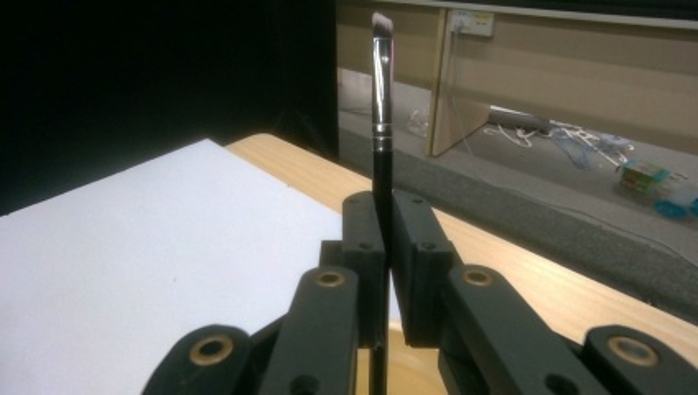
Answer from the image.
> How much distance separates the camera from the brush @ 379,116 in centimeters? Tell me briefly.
I'd say 8.6 cm.
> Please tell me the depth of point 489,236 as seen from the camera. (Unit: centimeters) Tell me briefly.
37.6 cm.
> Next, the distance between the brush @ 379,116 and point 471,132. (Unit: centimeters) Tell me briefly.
I'd say 209.8 cm.
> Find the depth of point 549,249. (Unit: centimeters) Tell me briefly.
The camera is 133.3 cm from point 549,249.
